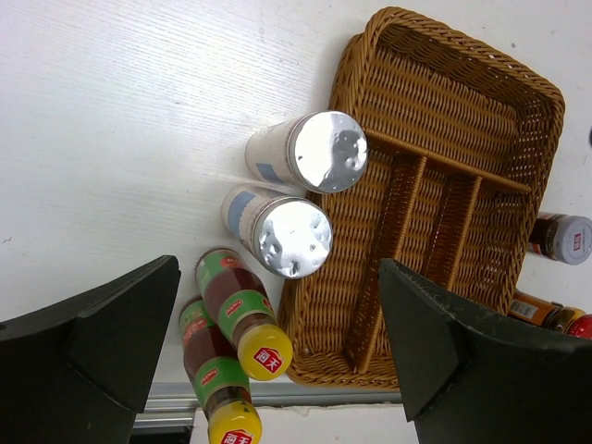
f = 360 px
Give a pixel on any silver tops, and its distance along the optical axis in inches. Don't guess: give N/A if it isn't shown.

(291, 236), 10.0 in

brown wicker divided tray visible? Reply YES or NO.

YES.

